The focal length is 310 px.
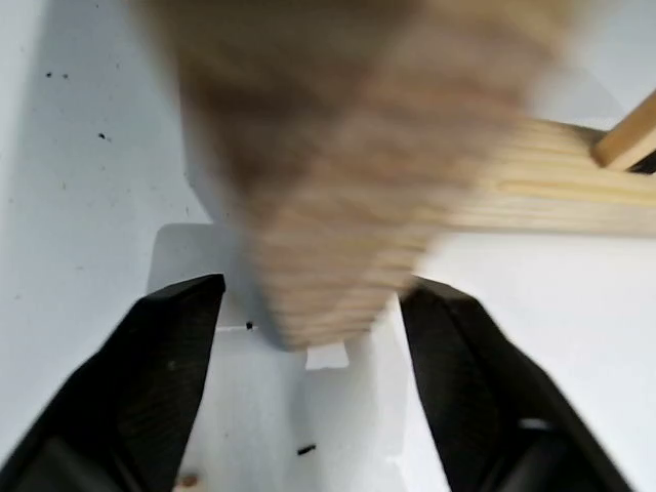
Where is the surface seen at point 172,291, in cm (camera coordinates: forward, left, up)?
(7.8, 3.7, -0.7)

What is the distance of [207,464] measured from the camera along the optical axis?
86 millimetres

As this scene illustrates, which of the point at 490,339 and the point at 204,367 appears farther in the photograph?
the point at 204,367

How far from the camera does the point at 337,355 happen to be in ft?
0.342

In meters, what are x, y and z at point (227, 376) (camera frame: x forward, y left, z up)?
(0.096, 0.029, -0.035)

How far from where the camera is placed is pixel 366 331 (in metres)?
0.107

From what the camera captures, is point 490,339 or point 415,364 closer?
point 490,339

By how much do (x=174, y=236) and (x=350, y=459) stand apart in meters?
0.093

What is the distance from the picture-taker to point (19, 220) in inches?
4.07

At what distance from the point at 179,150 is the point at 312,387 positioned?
0.342ft

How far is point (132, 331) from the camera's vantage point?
0.064 m

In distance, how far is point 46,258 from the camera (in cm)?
10.0

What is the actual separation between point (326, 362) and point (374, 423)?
24 millimetres

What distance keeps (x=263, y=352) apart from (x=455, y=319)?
0.200ft

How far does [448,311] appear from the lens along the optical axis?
0.069 meters

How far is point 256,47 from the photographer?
0.039 meters

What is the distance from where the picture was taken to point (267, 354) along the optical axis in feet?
0.331

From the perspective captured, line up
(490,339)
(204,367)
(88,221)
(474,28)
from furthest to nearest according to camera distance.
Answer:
(88,221)
(204,367)
(490,339)
(474,28)

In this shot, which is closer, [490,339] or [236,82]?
[236,82]

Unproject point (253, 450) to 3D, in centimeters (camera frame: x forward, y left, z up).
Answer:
(8.9, 1.9, -5.4)

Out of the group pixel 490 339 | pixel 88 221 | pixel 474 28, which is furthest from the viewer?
pixel 88 221

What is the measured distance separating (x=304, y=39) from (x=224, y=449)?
98mm

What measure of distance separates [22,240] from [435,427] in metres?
0.137
